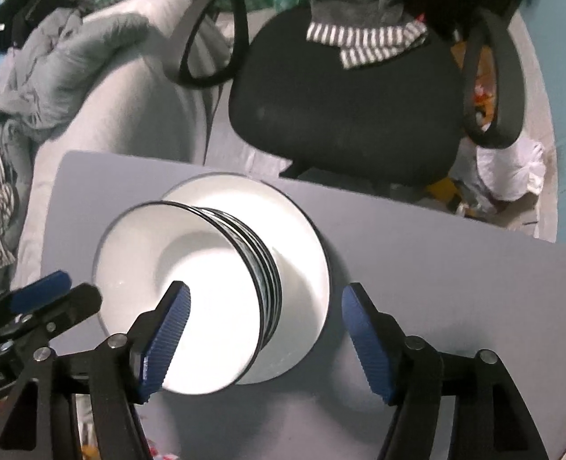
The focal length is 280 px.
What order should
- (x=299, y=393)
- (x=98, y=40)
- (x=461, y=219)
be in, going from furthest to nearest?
1. (x=98, y=40)
2. (x=299, y=393)
3. (x=461, y=219)

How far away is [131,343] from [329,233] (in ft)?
0.595

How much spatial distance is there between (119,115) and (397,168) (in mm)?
716

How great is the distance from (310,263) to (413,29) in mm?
507

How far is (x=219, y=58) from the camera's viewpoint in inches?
36.50

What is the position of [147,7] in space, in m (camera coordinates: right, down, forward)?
(-0.432, -0.729, 0.599)

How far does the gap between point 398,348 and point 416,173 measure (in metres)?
0.418

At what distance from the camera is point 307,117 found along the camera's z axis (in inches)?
18.04

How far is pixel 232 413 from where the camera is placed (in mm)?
240

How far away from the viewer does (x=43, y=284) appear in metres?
0.146

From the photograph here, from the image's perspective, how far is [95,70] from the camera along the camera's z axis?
59.0cm

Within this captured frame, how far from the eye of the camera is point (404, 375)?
0.070 metres

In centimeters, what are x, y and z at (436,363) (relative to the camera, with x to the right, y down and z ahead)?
(4.8, 4.2, 6.9)

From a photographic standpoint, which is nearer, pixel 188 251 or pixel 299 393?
pixel 188 251

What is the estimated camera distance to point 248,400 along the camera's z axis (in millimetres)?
237

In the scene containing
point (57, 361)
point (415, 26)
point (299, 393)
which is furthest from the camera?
point (415, 26)

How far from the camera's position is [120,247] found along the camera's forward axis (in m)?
0.147

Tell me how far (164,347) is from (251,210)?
0.131m

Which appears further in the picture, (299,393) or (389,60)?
(389,60)

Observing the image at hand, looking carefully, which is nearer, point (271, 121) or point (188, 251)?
point (188, 251)

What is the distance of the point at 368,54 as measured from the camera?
0.427 m

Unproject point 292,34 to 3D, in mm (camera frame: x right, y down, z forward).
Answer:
(26, -406, 472)

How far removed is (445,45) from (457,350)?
0.547m
